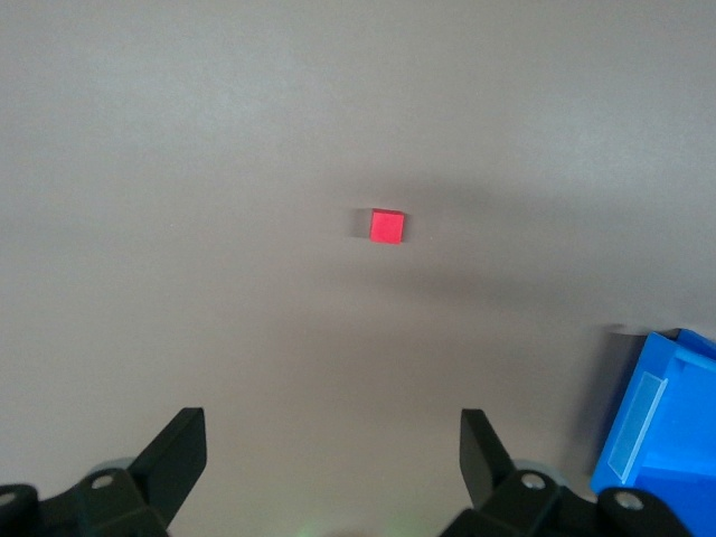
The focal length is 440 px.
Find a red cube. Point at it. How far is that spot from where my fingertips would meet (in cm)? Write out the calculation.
Where the fingertips would meet: pixel (334, 437), depth ≈ 16.4 cm
Red cube: pixel (386, 224), depth ≈ 50.5 cm
Ahead = object depth − fingertip depth = 50.5 − 16.4 = 34.1 cm
Right of the fingertips ≈ 3.9 cm
Down from the fingertips ≈ -11.9 cm
Distance = √(ahead² + right² + down²) = √(34.1² + 3.9² + (-11.9)²) = 36.3 cm
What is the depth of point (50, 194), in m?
0.515
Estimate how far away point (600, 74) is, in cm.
48.4
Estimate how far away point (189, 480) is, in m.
0.138
